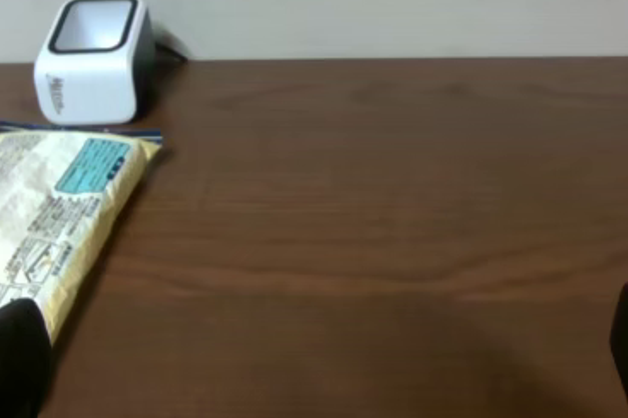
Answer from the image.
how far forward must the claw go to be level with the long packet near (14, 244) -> 19.5 centimetres
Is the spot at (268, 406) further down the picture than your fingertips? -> yes
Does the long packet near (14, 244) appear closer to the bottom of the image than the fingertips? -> no
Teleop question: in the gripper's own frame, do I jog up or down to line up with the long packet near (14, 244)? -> down
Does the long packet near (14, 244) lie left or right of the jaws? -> left
